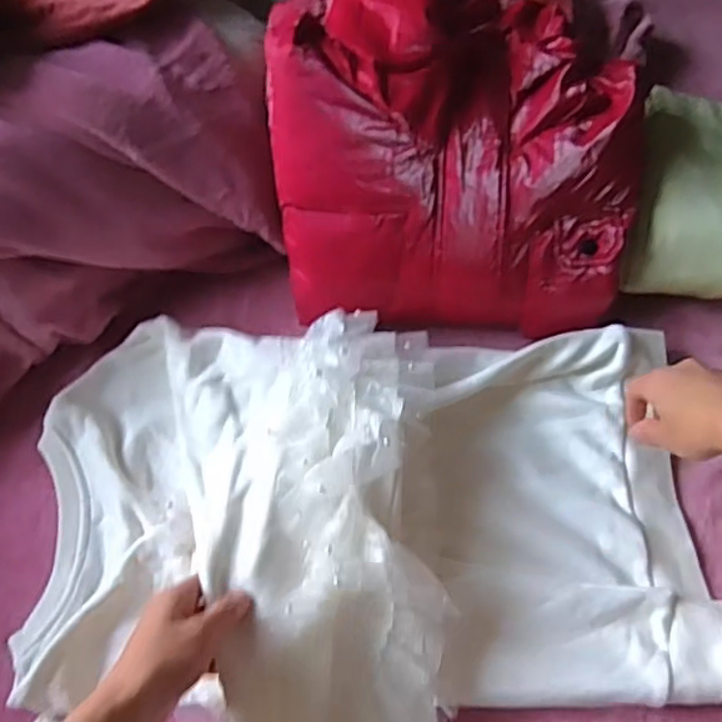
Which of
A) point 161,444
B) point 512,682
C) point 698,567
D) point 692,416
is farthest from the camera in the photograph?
point 161,444

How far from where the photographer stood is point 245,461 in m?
0.601

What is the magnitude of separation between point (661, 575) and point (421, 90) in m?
0.470

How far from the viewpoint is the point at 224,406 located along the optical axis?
0.656 meters

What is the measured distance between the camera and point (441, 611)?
535 millimetres

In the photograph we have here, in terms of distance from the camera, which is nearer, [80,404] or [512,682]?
[512,682]

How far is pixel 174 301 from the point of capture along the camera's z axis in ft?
2.563

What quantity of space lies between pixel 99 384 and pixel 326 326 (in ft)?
0.743

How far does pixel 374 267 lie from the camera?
0.679m

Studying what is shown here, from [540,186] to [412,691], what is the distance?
0.451 metres

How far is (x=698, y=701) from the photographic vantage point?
0.518m

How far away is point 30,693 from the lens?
54.4cm

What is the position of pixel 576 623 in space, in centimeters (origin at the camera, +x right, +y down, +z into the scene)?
(17.8, 21.7, 56.4)

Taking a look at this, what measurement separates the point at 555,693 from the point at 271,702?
219mm

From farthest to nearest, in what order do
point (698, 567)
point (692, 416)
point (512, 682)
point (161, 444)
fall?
point (161, 444)
point (698, 567)
point (512, 682)
point (692, 416)

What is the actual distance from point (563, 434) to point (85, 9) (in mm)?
568

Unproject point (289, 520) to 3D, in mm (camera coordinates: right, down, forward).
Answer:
(-52, 123, 547)

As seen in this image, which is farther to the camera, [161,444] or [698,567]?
[161,444]

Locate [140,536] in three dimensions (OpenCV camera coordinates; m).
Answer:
(-0.185, 0.153, 0.625)

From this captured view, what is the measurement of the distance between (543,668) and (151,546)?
337 millimetres

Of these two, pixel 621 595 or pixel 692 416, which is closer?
pixel 692 416

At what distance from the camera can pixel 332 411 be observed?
2.021 feet

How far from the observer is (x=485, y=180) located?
664 millimetres
